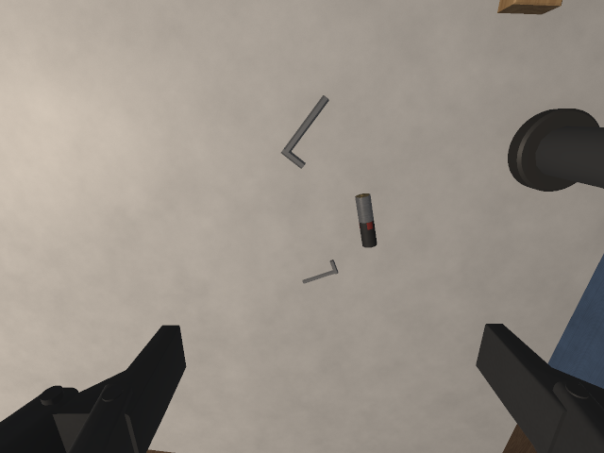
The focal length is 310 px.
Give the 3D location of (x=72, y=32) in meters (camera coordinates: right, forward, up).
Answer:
(-0.243, 0.330, 0.205)

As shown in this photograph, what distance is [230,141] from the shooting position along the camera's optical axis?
36.3 cm

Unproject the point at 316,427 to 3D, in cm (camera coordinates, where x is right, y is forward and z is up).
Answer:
(2.4, 50.8, -32.6)

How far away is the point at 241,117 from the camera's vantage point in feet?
1.16

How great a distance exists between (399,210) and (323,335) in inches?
8.17

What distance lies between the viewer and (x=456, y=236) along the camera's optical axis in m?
0.40

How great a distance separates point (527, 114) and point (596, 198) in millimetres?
143

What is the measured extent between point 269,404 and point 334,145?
407mm

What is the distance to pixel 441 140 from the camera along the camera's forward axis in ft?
1.18

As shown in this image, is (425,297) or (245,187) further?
(425,297)

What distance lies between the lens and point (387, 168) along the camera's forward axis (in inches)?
14.61

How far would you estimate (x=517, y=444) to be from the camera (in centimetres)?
178.3

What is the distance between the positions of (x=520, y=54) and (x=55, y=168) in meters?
0.54

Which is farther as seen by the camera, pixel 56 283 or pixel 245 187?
pixel 56 283

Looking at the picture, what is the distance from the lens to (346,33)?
0.33 meters

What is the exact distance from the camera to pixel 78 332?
45.4cm

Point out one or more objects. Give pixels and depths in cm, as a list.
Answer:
- hex key (302,131): 35.2 cm
- battery (366,220): 37.3 cm

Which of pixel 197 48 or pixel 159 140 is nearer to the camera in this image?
pixel 197 48
